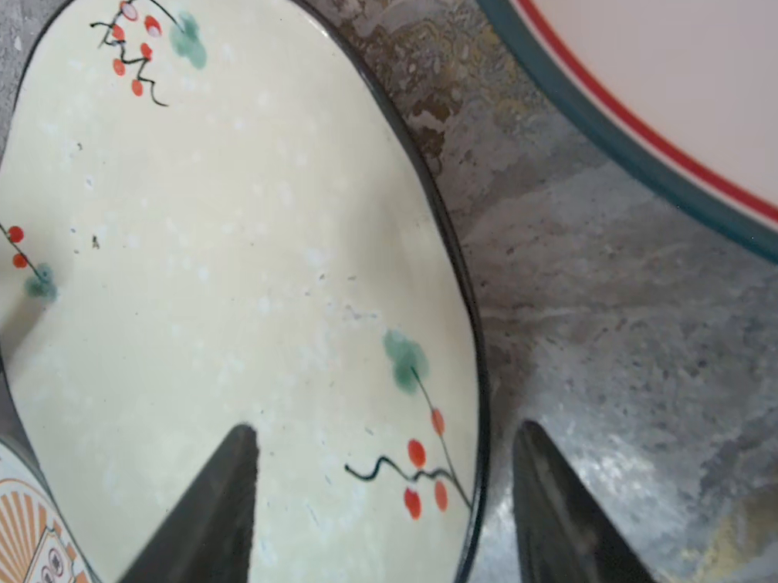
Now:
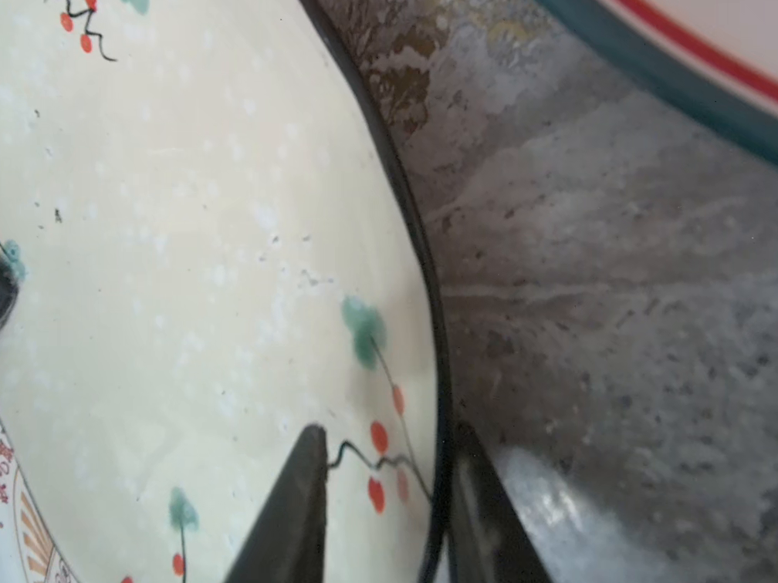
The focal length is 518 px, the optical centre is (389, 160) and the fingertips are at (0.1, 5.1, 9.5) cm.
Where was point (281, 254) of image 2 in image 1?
[326, 290]
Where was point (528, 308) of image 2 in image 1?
[524, 326]
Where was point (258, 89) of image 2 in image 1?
[311, 146]
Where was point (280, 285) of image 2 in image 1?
[324, 318]
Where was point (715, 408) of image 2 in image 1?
[667, 401]
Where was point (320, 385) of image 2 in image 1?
[360, 407]
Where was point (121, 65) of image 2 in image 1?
[172, 110]
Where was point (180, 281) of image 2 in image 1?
[223, 309]
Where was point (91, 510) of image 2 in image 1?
[118, 521]
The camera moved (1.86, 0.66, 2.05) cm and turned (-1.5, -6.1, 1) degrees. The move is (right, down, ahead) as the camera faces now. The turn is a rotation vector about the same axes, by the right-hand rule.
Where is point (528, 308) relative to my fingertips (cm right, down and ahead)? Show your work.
Match in image 1: (524, 326)
Lens distortion: small
With the camera's turn undone = (524, 326) rotated by (1.5, 6.1, -1) degrees = (586, 314)
Disparity in x = 586 - 528 = 58 px
Pixels from centre = 586 - 389 = 197 px
Depth = (focal length * move right - pixels from centre * move ahead) / disparity = (518 * 1.86 - 197 * 2.05) / 58 = (963.48 - 403.85) / 58 = 559.63 / 58 = 9.6 cm
Right of the camera ≈ 2.6 cm
Down from the camera ≈ 2.6 cm
From the fingertips = (right, down, depth) - fingertips = (2.6, 2.6, 9.6) - (0.1, 5.1, 9.5) = (2.5, -2.5, 0.1) cm
Is that point where the fingertips would close? no
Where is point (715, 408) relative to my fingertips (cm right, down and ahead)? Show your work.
Match in image 1: (667, 401)
Lens distortion: small
With the camera's turn undone = (667, 401) rotated by (1.5, 6.1, -1) degrees = (743, 394)
Disparity in x = 743 - 715 = 28 px
Pixels from centre = 743 - 389 = 354 px
Depth = (focal length * move right - pixels from centre * move ahead) / disparity = (518 * 1.86 - 354 * 2.05) / 28 = (963.48 - 725.7) / 28 = 237.78 / 28 = 8.5 cm
Right of the camera ≈ 5.3 cm
Down from the camera ≈ 3.8 cm
From the fingertips = (right, down, depth) - fingertips = (5.3, 3.8, 8.5) - (0.1, 5.1, 9.5) = (5.2, -1.3, -1.0) cm
Is that point where the fingertips would close? no
